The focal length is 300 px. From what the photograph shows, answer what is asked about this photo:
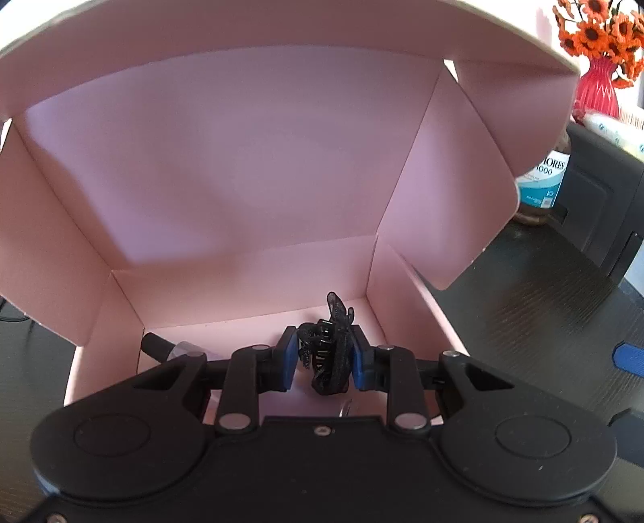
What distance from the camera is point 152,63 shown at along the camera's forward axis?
0.073 metres

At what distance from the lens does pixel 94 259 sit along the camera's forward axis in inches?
5.09

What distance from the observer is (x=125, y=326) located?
0.156 metres

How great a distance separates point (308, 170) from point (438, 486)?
0.124 meters

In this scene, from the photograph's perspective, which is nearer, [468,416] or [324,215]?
[468,416]

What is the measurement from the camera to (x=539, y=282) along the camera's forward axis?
9.41 inches

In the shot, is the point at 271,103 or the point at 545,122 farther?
the point at 271,103

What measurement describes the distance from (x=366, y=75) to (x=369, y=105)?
14mm

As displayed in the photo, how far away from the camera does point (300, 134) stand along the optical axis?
11.3 centimetres

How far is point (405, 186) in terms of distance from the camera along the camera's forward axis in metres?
0.142

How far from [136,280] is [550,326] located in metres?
0.309

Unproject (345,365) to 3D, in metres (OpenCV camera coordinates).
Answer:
(0.011, 0.049, 0.138)

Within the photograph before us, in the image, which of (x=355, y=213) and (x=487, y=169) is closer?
(x=487, y=169)

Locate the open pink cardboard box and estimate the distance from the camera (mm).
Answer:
(249, 290), 183 mm

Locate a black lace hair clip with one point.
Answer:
[330, 349]

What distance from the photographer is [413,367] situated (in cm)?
8.7

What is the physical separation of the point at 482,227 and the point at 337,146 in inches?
2.71

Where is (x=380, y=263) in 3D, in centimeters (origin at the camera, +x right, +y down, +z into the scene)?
(3.6, 0.1, 18.5)

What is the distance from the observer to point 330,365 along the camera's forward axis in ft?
0.475
